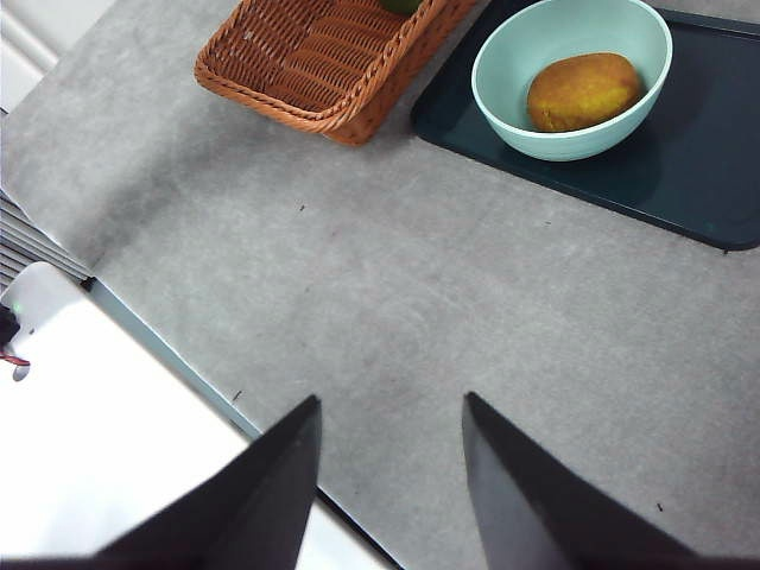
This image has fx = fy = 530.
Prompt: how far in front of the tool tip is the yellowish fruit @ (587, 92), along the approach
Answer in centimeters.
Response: 25.4 cm

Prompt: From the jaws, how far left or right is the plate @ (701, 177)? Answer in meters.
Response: right: 0.194 m

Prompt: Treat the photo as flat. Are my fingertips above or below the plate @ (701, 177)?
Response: below

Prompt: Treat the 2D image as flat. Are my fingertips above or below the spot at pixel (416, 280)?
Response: below

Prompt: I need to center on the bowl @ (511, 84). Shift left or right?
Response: right

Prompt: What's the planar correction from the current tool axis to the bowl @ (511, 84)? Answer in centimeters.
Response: right: 8.8 cm, then up: 6.6 cm

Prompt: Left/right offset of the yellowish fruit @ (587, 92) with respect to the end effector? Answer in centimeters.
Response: right: 12.4 cm

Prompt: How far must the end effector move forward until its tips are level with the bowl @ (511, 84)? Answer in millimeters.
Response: 310 mm

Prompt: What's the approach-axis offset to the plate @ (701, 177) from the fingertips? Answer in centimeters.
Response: 23.2 cm

